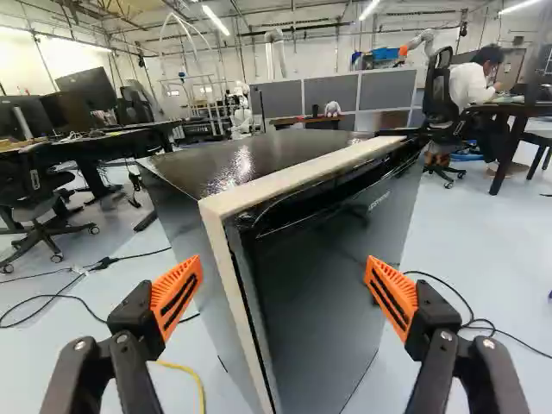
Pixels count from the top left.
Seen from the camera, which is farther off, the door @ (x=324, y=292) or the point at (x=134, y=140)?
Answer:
The point at (x=134, y=140).
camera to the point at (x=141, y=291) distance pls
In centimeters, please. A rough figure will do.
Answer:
12 cm.
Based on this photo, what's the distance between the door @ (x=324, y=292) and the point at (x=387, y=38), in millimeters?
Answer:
8305 mm.
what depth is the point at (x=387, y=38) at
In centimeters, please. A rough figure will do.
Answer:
592 cm.
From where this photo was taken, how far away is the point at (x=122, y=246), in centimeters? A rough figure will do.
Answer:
160 cm.
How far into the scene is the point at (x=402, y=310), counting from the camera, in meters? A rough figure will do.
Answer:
0.13 m.
